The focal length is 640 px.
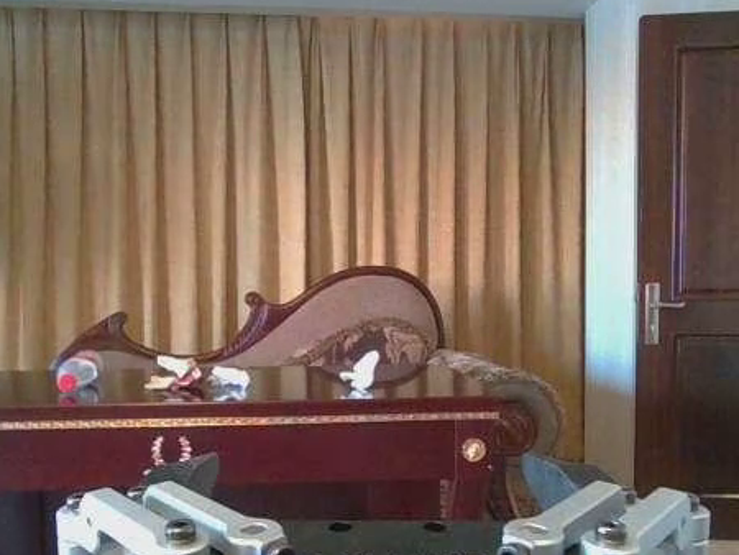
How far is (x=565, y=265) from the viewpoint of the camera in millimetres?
3469

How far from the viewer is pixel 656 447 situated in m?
2.499

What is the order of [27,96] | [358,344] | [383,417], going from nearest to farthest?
[383,417]
[358,344]
[27,96]

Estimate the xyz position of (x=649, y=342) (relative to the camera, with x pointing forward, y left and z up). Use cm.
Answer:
(251.0, -108.0, -25.3)

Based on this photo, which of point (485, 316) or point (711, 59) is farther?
point (485, 316)

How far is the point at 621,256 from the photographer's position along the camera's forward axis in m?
2.700

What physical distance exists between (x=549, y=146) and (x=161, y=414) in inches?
112.78

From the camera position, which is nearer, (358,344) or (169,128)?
(358,344)

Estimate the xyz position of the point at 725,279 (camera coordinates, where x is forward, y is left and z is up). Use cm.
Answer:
(248.6, -134.7, -1.2)

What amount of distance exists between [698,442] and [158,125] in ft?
9.131

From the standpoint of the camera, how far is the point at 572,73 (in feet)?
11.480

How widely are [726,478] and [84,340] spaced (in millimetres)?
2600

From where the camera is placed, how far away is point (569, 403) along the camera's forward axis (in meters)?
3.402

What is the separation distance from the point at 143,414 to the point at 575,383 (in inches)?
110.85

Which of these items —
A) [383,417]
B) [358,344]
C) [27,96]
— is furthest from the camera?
[27,96]

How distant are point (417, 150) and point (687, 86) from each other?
1.285 metres

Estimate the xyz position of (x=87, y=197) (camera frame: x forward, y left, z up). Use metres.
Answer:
(3.106, 1.380, 0.390)

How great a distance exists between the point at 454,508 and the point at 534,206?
8.325 ft

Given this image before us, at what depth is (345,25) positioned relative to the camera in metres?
3.328

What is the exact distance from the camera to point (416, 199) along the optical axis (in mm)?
3367

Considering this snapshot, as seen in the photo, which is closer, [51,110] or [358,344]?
[358,344]

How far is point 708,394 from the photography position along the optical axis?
2481mm

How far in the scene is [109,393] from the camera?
3.918 feet
